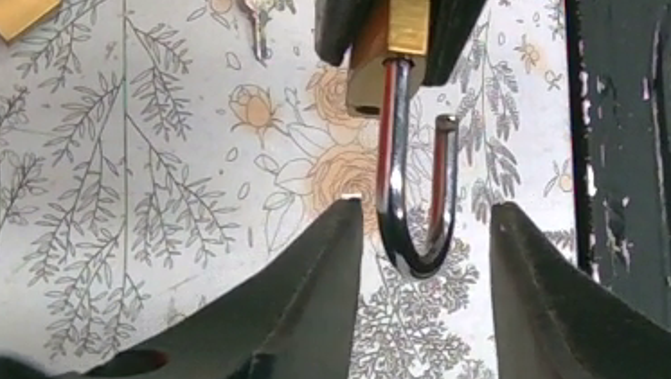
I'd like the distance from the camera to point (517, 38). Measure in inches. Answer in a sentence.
Point (517, 38) appears at a camera distance of 14.3 inches.
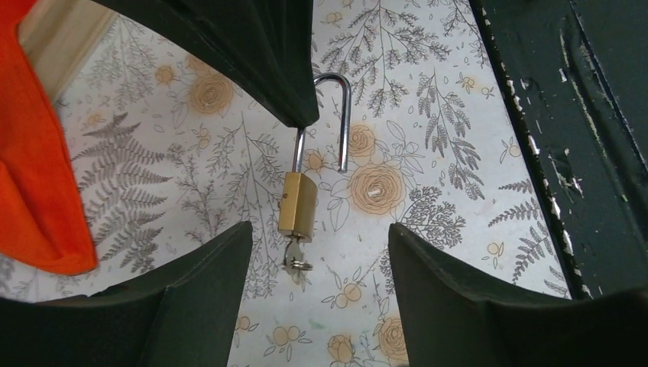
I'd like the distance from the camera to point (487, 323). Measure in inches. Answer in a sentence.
Point (487, 323) appears at a camera distance of 2.4 inches.
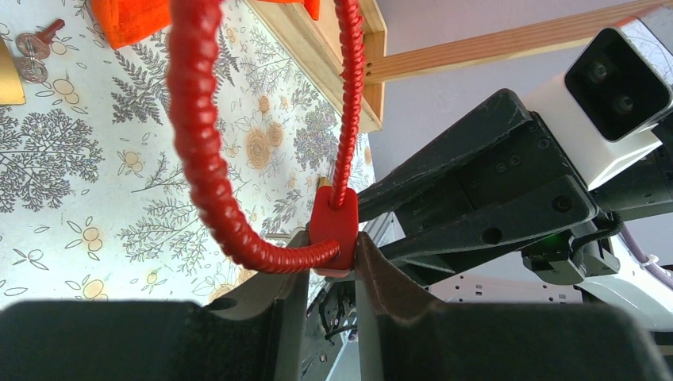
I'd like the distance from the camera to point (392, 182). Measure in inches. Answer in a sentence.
Point (392, 182) appears at a camera distance of 6.8 inches.
